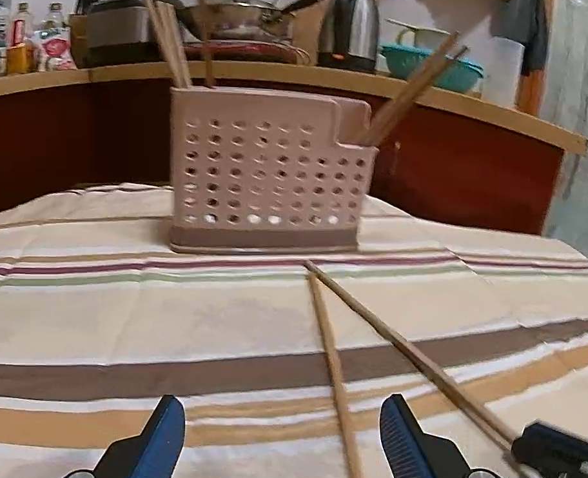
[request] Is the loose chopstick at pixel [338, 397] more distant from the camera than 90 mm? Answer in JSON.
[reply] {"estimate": true}
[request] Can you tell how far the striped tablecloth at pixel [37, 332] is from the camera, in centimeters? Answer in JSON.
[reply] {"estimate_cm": 22.2}
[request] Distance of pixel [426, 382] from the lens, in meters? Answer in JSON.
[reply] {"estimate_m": 0.226}
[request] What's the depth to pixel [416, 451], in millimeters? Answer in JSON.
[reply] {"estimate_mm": 83}
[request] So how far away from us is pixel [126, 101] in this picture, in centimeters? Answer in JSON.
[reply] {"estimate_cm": 86.8}
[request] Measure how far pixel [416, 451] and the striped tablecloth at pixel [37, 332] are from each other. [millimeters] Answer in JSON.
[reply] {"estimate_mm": 246}
